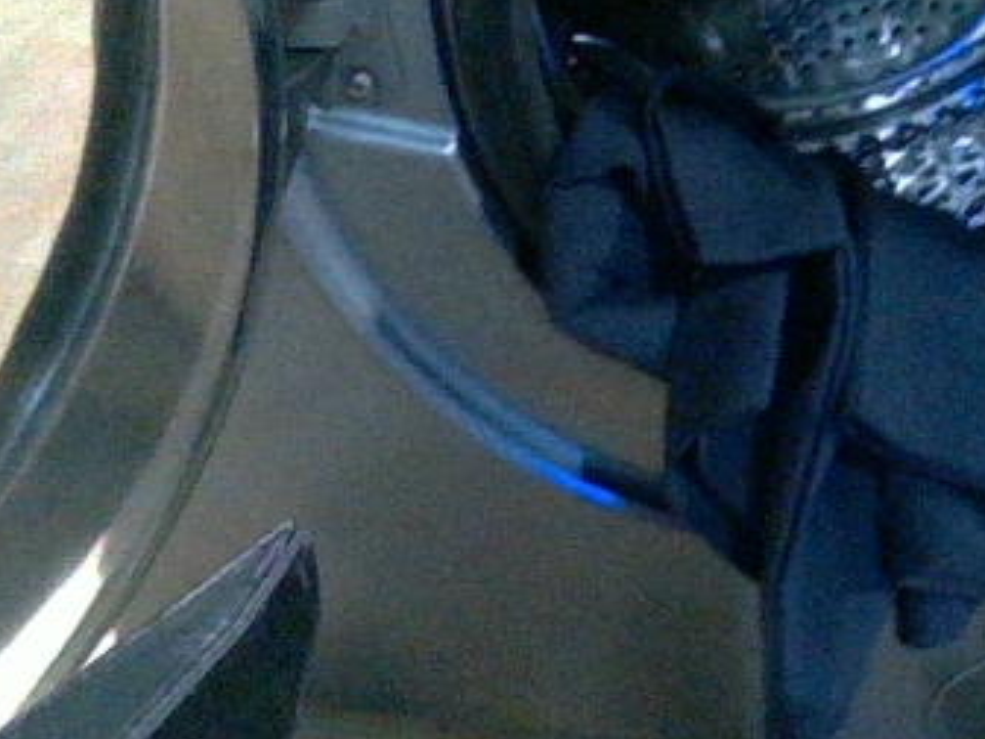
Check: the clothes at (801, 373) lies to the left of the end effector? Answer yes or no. no
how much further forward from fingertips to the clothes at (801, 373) 11.0 inches
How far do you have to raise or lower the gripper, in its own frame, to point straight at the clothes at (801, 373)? down: 5.7 inches
